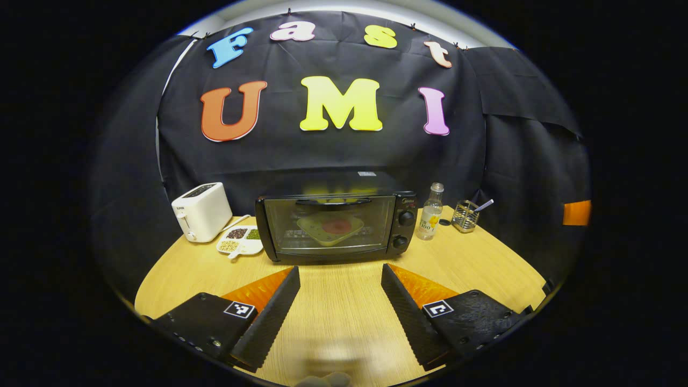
How far is the spot at (213, 127) from where the picture was taken? Reply in plain English.

By my estimate, the spot at (213, 127) is 19.5 inches from the camera.

How far is the door handle located at (333, 201) from where the picture was taken? Reply in plain English.

By my estimate, the door handle located at (333, 201) is 12.1 inches from the camera.

How far is the spot at (374, 304) from where the picture was taken? Reply in plain English.

By my estimate, the spot at (374, 304) is 10.2 inches from the camera.

How far is the spot at (387, 319) from where the picture was taken? Reply in plain English.

By my estimate, the spot at (387, 319) is 8.8 inches from the camera.

How far is the spot at (349, 160) from where the picture was taken? Reply in plain English.

By my estimate, the spot at (349, 160) is 26.0 inches from the camera.

How far is the spot at (337, 94) from where the picture was taken? Reply in plain English.

By my estimate, the spot at (337, 94) is 22.6 inches from the camera.

Please report the distance between the lens and the spot at (408, 215). Reply in plain English.

In this image, the depth of the spot at (408, 215) is roughly 12.8 inches.

